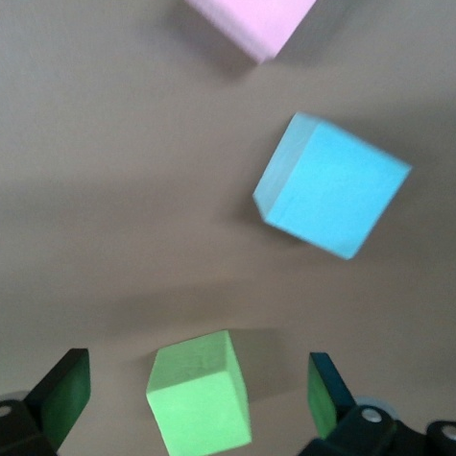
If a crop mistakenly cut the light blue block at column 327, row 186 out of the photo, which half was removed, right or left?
Right.
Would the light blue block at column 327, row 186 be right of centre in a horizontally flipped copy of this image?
No.
